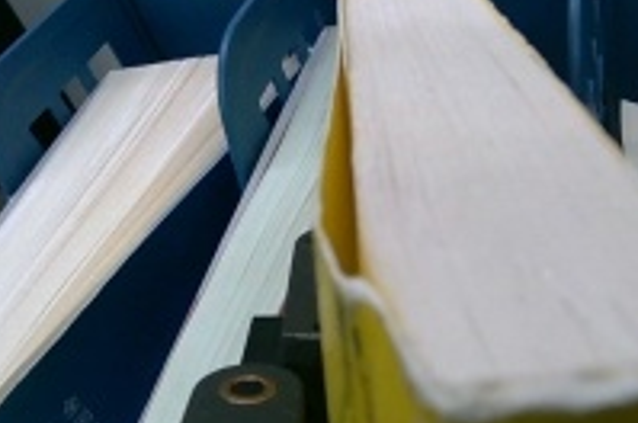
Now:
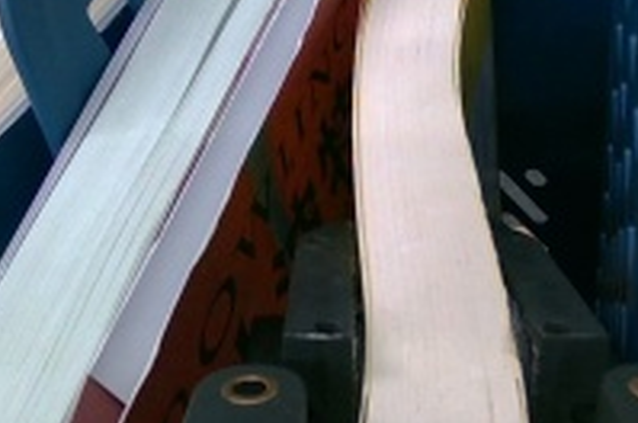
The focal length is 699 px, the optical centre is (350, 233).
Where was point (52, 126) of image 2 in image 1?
[241, 166]
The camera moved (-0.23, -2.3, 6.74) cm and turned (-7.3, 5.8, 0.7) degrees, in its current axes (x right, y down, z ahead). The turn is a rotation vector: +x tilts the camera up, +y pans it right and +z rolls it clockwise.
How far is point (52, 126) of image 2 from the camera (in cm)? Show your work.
Same point in image 1: (241, 166)
Lens distortion: small
Corrected for the turn = (241, 166) rotated by (7.3, -5.8, -0.7) degrees = (163, 74)
Disparity in x = 163 - 52 = 111 px
Pixels from centre = 163 - 350 = -187 px
Depth = (focal length × move right - pixels from centre × move ahead) / disparity = (699 × (-0.23) - (-187) × 6.74) / 111 = (-160.77 - (-1260.38)) / 111 = 1099.61 / 111 = 9.9 cm
